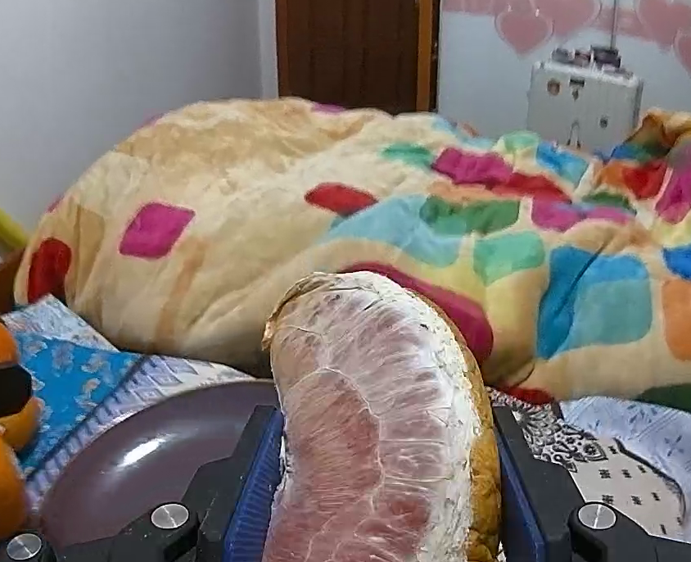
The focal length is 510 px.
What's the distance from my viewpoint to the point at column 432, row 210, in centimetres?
62 cm
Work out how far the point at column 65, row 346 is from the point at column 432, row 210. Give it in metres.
0.45 m
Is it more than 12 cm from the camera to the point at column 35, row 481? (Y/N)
Y
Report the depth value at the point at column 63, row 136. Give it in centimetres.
143 cm
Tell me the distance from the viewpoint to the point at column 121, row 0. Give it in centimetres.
153 cm
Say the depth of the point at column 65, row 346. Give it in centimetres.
34 cm
